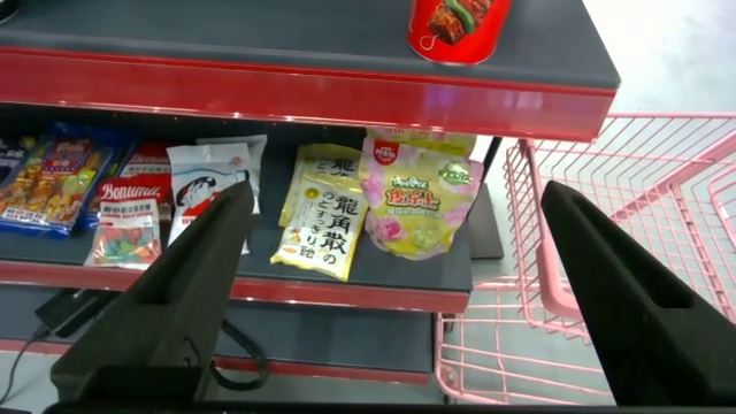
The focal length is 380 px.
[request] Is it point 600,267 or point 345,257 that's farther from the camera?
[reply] point 345,257
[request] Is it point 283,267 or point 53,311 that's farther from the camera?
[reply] point 53,311
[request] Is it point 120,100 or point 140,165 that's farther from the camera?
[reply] point 140,165
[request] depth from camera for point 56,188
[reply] 26.0 inches
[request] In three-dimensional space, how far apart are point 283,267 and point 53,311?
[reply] 29.2 inches
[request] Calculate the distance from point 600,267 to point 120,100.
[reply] 16.1 inches
